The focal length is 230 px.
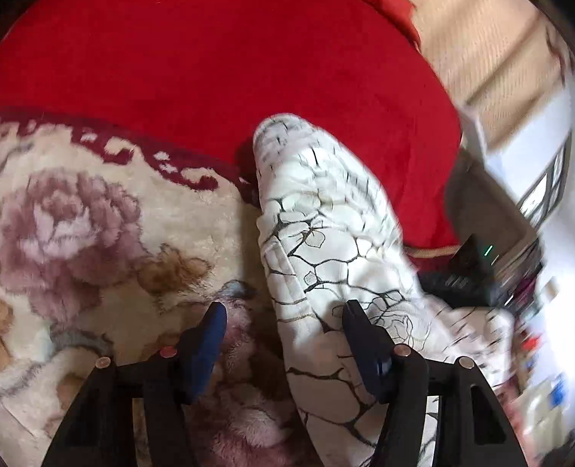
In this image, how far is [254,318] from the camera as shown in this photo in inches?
6.30

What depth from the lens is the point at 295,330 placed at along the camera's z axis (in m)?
0.117

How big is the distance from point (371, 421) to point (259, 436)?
6.9 cm

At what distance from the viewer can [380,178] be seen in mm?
439

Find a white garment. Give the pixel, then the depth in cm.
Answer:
[320, 227], 15.5 cm

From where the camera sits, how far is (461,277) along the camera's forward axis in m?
0.185

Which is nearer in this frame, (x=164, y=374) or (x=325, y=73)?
(x=164, y=374)

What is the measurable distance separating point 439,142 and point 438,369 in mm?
668

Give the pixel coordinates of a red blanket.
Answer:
(226, 72)

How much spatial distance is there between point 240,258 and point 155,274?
73mm

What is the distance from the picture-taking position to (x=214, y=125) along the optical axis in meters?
0.292

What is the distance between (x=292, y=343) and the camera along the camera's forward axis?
0.375 feet

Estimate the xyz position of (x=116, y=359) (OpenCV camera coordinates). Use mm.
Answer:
(-95, 69, 89)

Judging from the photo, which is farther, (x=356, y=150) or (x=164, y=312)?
(x=356, y=150)

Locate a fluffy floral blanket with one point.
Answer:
[74, 227]

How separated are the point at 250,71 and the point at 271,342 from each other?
363mm

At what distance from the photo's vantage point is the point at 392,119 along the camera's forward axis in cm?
42.4

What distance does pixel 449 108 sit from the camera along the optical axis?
20.27 inches

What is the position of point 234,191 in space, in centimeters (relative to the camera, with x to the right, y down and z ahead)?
(-5.8, -4.6, 24.7)

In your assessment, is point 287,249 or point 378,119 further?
point 378,119
